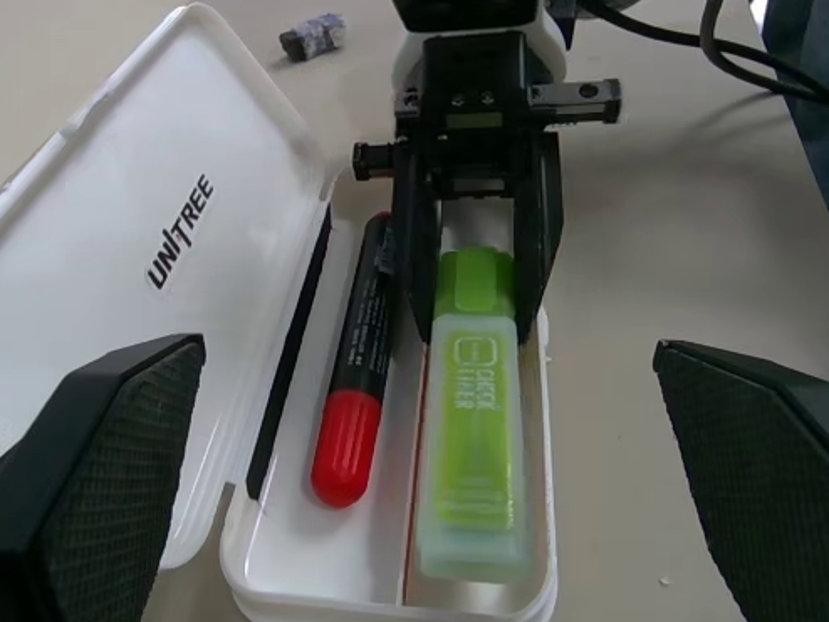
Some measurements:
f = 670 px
To find the red marker near (348, 423) in the image after spotting the lime-green marker near (475, 537), should I look left or right?
left
Scanning the image left to right, which of the red marker near (348, 423) or the lime-green marker near (475, 537) would the arm reach last?
the lime-green marker
